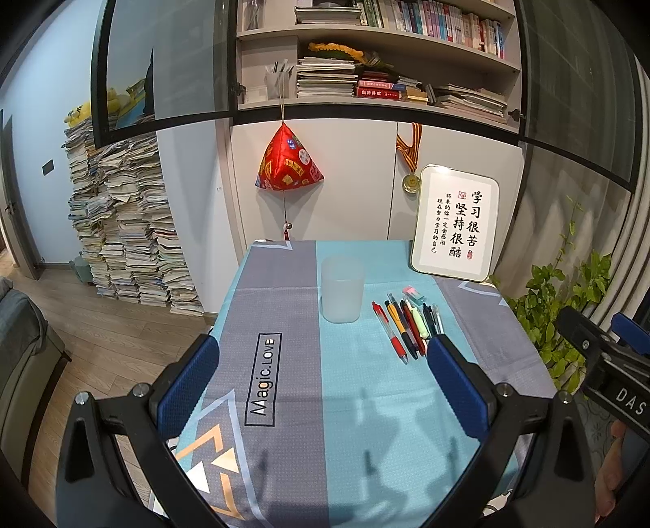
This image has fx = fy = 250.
Prompt: Taking the frosted cup seen at x=341, y=272 as the reference, is the red ornament seen at x=287, y=167 farther or closer from the camera's point of view?
Response: farther

Prompt: Quick check: is the frosted cup seen at x=341, y=272 too wide for fingers that open to 2.6 cm?
Response: yes

Prompt: To get the red ornament seen at x=287, y=167 onto the frosted cup seen at x=341, y=272, is the required image direction down or up?
Response: down

Prompt: With respect to the image's vertical axis, is the red pen seen at x=380, y=314 displaced down or up from the red ornament seen at x=287, y=167?
Response: down

